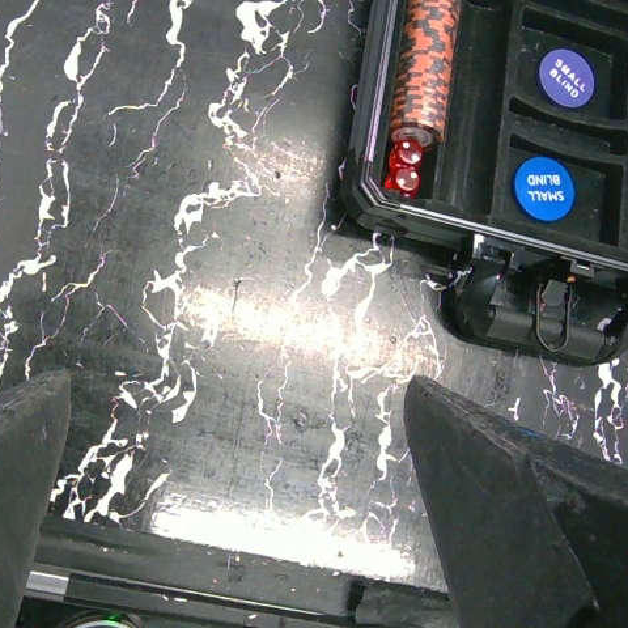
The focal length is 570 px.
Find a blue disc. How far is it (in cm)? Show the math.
Location: (540, 183)
Edges: (521, 166), (567, 212)
Size in the image = √((567 − 521)² + (212 − 166)²) = 65 px
Physical size ≈ 4.8 cm
Depth = focal length × physical size ÷ size in the image = 570 × 4.8 ÷ 65 = 42.1 cm
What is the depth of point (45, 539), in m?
0.337
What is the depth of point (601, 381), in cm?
41.5
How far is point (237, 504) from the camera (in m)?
0.357
